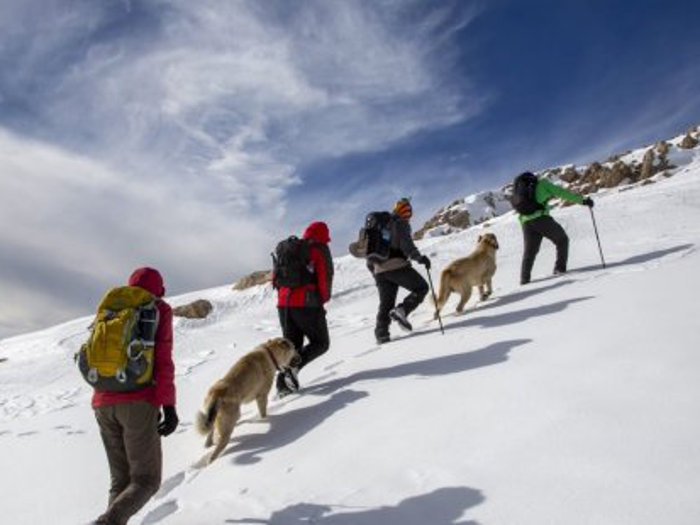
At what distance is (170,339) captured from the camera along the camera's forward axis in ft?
12.3

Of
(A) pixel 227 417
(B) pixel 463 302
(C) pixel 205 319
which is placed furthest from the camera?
(C) pixel 205 319

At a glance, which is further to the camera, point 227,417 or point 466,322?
point 466,322

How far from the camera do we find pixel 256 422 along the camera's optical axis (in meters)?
5.49

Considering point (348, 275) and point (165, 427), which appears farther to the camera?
point (348, 275)

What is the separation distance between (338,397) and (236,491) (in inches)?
79.1

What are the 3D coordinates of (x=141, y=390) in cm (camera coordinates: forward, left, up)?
(356, 151, -93)

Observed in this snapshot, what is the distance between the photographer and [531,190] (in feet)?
28.0

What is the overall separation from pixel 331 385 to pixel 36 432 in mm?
4807

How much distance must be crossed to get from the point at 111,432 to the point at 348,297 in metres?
10.2

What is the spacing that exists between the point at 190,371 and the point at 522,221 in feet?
23.5

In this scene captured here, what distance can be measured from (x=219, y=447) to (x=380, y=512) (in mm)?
2382

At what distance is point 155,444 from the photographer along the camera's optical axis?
3562 millimetres

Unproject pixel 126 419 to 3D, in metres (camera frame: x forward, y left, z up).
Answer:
(3.49, 1.59, -1.12)

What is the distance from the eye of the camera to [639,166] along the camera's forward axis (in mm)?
67833

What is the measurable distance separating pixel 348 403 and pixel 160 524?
2.15 meters

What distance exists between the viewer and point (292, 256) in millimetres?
6126

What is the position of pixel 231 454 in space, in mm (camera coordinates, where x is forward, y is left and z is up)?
(4599, 1111, -1814)

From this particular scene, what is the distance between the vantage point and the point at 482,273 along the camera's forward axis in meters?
8.47

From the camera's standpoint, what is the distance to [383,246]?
7.33 m

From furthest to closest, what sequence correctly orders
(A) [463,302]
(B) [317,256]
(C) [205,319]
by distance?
(C) [205,319], (A) [463,302], (B) [317,256]

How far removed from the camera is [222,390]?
4.93 metres

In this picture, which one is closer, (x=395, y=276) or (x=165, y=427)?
(x=165, y=427)
